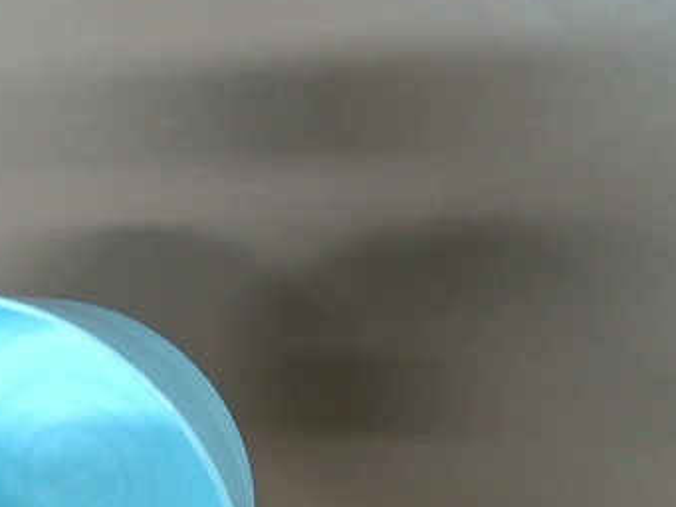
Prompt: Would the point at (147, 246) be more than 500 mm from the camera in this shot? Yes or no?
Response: no

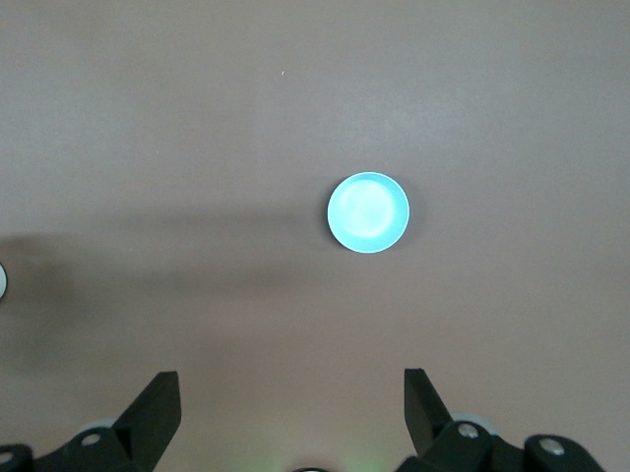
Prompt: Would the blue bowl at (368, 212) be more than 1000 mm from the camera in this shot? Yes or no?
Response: no

